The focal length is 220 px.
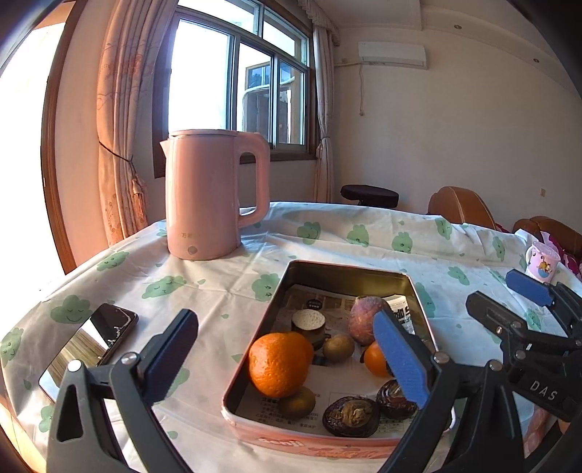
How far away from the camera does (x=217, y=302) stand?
0.833 feet

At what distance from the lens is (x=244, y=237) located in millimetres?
442

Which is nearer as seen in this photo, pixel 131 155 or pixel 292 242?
pixel 292 242

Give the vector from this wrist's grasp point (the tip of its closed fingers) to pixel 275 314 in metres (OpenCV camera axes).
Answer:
(-0.009, 0.035, 0.099)

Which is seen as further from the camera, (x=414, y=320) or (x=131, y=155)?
(x=131, y=155)

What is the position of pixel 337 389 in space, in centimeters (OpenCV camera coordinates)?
(4.4, 11.7, 15.5)

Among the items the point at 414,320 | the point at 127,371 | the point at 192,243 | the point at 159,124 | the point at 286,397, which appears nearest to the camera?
the point at 127,371

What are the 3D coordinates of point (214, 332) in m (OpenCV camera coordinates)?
(-0.073, 0.086, 0.210)

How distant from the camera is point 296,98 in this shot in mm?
1939

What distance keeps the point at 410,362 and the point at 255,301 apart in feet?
0.703

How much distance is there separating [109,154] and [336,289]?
900 millimetres

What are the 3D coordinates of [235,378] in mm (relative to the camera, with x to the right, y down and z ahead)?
(-31, 81, 120)

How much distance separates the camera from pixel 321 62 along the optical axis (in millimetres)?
1673

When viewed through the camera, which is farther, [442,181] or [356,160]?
[356,160]

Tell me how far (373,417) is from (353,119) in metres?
2.719

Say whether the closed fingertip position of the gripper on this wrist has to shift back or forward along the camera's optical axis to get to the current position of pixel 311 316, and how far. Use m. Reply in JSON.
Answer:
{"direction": "forward", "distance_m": 0.071}

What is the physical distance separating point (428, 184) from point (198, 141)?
249.6 cm

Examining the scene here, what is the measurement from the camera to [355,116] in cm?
215.2

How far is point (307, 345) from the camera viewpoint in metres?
0.166

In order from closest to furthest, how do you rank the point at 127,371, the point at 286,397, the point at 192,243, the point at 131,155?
the point at 127,371, the point at 286,397, the point at 192,243, the point at 131,155

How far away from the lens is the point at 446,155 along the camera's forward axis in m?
1.776

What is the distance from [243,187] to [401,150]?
1810mm

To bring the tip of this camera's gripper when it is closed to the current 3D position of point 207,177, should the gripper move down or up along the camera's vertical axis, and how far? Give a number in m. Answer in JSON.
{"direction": "up", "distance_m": 0.145}

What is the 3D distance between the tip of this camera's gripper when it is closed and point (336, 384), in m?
0.096

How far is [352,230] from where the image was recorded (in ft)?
1.370

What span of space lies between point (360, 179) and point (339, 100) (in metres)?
1.011

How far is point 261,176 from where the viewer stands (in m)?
0.365
